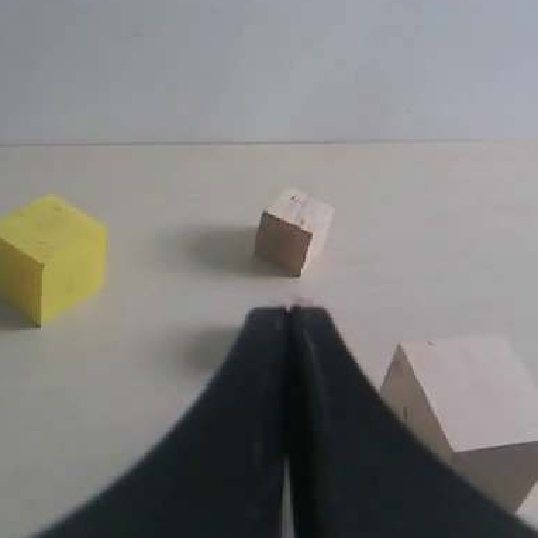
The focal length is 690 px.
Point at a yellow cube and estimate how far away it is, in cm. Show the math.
Location: (45, 258)
Edge pixels: (18, 207), (75, 306)
Size in the image = √((75 - 18)² + (306 - 207)²) = 114 px
Actual size ≈ 8.5 cm
Distance from the camera = focal length × actual size / size in the image = 690 × 8.5 / 114 = 51.4 cm
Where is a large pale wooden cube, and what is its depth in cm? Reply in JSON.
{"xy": [473, 409], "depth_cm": 41.3}
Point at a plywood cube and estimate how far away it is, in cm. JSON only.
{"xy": [293, 228], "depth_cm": 58.2}
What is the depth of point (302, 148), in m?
0.783
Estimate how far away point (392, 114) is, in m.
0.808
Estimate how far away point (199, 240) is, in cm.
61.4
